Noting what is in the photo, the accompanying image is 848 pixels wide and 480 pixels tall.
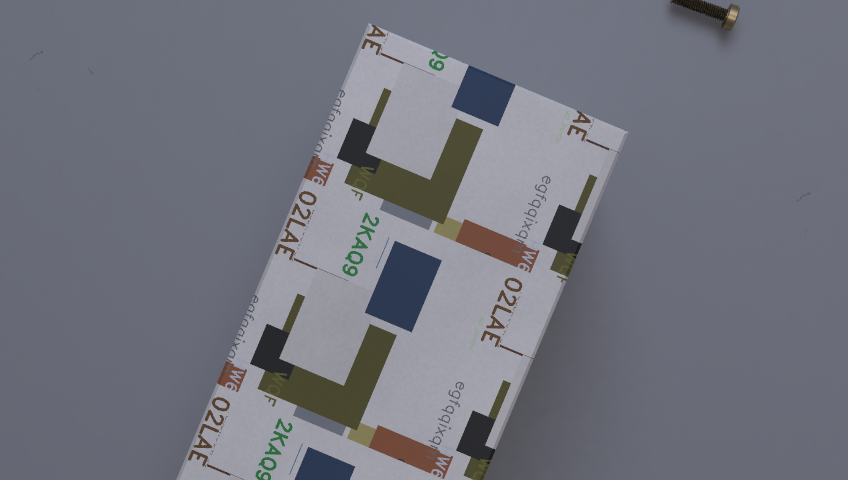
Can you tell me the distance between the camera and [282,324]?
0.351m

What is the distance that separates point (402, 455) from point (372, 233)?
2.09 inches

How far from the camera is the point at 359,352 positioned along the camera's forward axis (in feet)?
1.152

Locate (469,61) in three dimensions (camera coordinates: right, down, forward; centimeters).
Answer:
(1.3, -5.2, 43.0)

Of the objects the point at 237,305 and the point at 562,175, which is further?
the point at 237,305

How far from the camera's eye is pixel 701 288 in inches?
16.89

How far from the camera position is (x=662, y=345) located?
42.9 centimetres

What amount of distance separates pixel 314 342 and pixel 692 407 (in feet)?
0.432

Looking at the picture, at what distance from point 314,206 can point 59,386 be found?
122mm

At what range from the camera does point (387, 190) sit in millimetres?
352

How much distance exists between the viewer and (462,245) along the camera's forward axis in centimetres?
35.1

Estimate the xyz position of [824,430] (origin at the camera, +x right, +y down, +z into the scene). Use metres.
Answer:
(0.116, 0.055, 0.429)

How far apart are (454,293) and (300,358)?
0.130 ft

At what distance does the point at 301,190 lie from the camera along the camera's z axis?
0.352m

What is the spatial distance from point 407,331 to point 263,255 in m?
0.091

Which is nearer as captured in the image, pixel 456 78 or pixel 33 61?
pixel 456 78

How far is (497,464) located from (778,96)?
0.440 feet

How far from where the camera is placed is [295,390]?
0.351 metres

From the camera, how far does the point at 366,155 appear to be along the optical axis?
0.352m

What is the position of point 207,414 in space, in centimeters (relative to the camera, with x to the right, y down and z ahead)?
(-5.1, 4.1, 35.1)

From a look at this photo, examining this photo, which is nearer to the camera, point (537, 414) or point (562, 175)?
point (562, 175)
